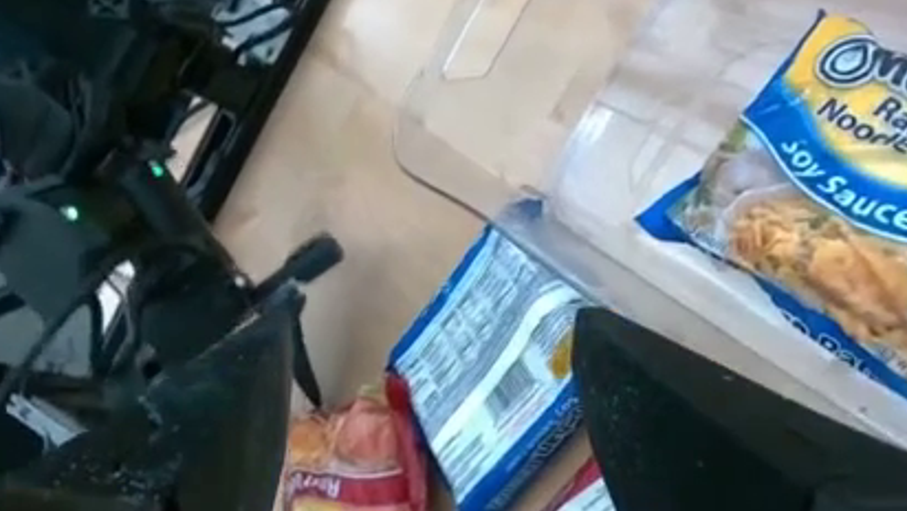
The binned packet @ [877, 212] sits 8.2 in from the gripper's fingertips.
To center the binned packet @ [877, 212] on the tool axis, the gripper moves 6.4 in right and 1.1 in down.
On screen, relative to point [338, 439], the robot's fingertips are higher.
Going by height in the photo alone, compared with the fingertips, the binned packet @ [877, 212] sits higher.
